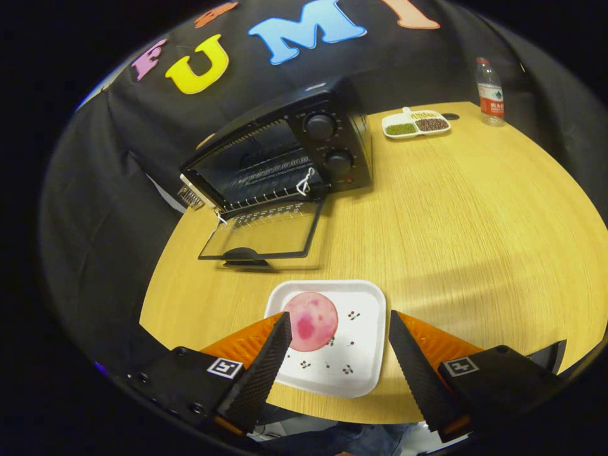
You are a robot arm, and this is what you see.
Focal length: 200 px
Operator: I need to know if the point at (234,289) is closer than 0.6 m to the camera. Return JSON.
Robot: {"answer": true}
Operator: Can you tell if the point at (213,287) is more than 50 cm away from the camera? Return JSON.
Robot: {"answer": false}
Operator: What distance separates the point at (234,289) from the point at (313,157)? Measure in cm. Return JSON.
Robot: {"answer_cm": 27}
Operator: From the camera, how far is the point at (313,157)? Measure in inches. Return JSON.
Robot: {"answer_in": 11}
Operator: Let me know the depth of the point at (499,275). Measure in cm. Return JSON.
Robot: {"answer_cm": 13}
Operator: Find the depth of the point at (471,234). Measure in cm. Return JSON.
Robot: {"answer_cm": 18}
